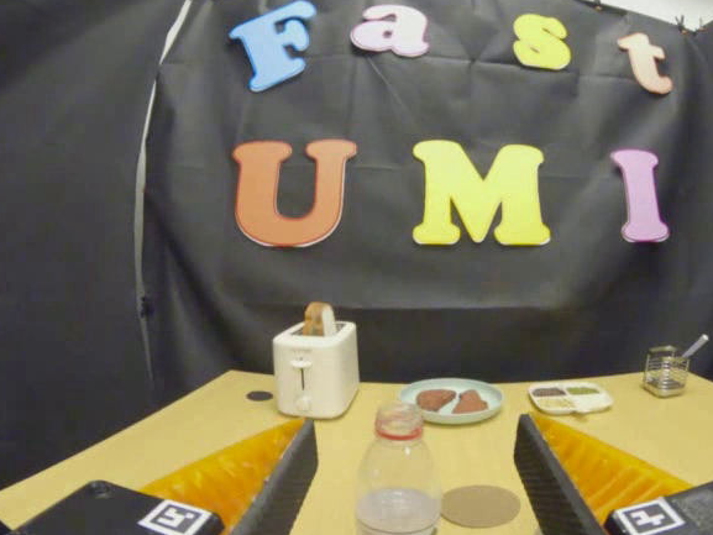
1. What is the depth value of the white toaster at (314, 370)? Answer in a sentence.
The estimated depth of the white toaster at (314, 370) from the camera is 0.670 m.
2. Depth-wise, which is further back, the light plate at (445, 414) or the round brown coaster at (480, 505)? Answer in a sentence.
Measured from the camera, the farther of the light plate at (445, 414) and the round brown coaster at (480, 505) is the light plate.
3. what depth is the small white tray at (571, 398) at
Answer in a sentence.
In camera coordinates, the small white tray at (571, 398) has a depth of 0.683 m.
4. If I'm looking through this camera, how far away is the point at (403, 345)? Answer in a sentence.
Along the camera's viewing axis, the point at (403, 345) is 0.936 m out.
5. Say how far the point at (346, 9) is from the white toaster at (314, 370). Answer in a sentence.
The real-world distance between the point at (346, 9) and the white toaster at (314, 370) is approximately 1.148 m.
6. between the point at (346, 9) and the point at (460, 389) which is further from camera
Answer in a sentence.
Of the two, the point at (346, 9) and the point at (460, 389), the farther is the point at (346, 9).
